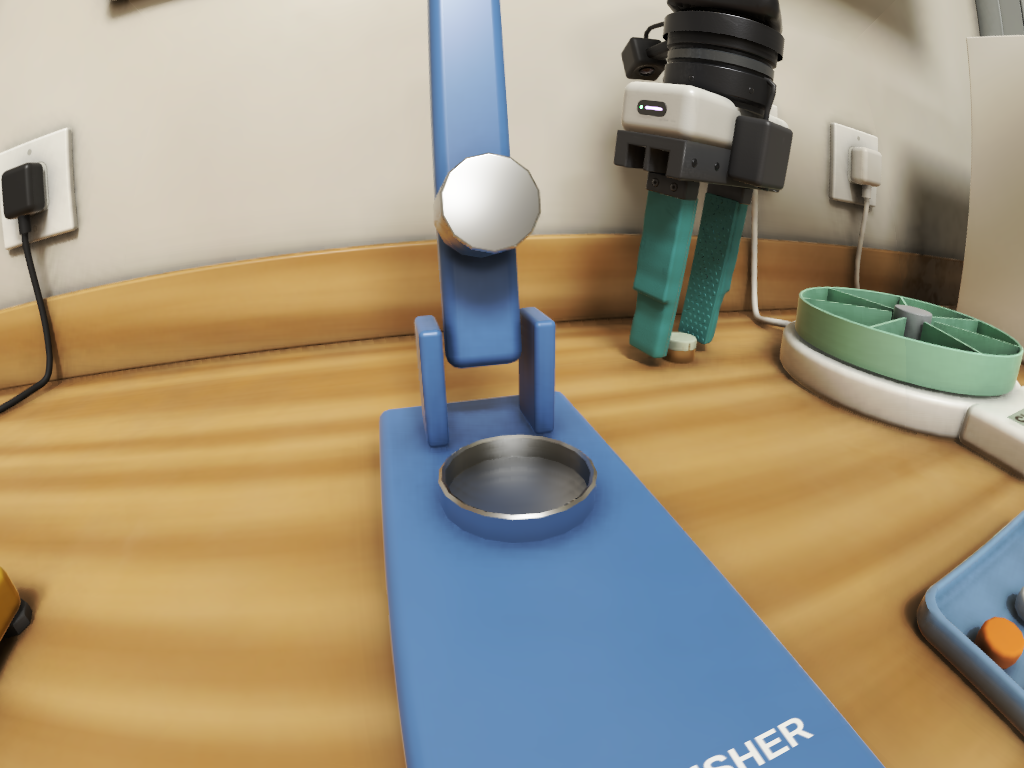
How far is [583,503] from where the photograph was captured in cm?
13.5

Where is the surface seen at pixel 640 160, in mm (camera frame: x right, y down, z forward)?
(69, -120, 246)

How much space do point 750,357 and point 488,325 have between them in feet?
0.718

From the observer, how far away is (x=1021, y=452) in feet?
0.483

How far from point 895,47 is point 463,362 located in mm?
665

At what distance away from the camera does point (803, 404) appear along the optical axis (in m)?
0.240

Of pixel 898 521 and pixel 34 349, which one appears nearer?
pixel 898 521

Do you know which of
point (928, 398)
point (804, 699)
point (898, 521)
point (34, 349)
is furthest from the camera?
point (34, 349)

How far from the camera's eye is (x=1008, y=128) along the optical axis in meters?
0.257

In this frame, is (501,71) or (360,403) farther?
(360,403)

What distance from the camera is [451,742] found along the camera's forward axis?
7.4cm

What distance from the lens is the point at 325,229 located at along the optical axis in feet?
1.108

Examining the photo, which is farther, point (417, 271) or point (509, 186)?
point (417, 271)

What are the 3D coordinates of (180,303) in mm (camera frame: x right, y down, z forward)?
(-246, -60, 313)

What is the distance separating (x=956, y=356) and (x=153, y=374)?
0.505 metres

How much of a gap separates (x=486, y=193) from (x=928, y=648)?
185 mm

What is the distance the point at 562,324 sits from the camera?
15.44 inches

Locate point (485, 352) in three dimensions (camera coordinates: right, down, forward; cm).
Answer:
(-0.9, -1.1, 17.7)

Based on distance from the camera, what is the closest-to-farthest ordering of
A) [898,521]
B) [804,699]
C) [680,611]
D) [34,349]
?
1. [804,699]
2. [680,611]
3. [898,521]
4. [34,349]

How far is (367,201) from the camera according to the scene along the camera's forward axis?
0.338 metres

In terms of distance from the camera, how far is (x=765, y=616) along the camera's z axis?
0.114m

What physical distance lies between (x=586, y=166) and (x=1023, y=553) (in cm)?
37.3

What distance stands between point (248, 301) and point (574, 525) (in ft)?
0.988
